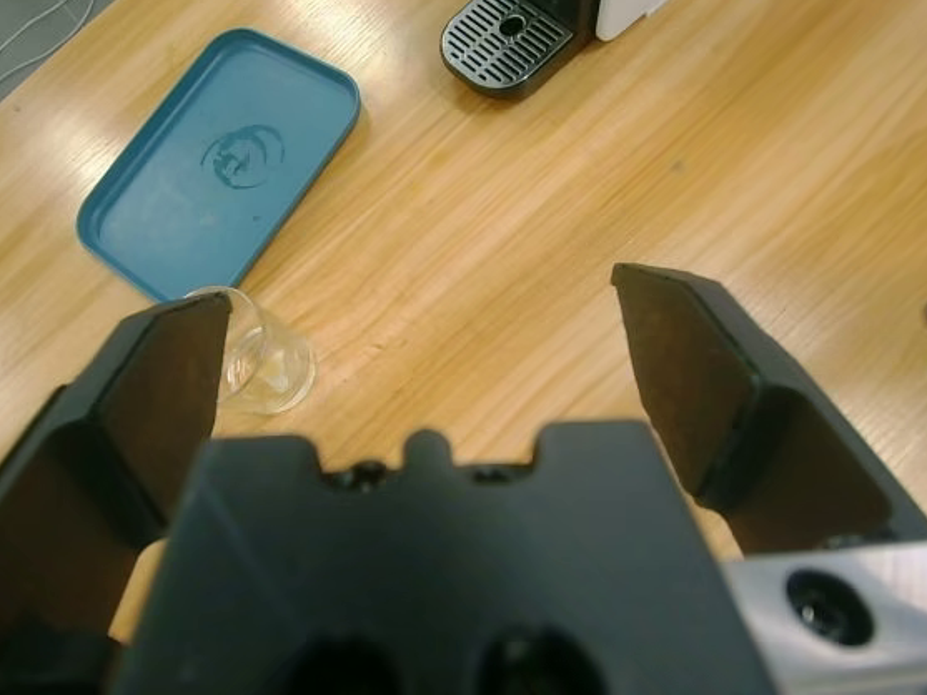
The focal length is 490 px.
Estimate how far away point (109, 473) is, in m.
0.076
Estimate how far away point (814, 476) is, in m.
0.067
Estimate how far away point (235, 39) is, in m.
0.442
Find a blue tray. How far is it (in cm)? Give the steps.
Location: (218, 167)
Endpoints: (132, 280), (302, 53)
Apparent span = sqrt((302 - 132)^2 + (280 - 53)^2) = 284 px
Actual span ≈ 24.0 cm
Distance from the camera = focal length * actual span / apparent span = 490 * 24.0 / 284 = 41.4 cm
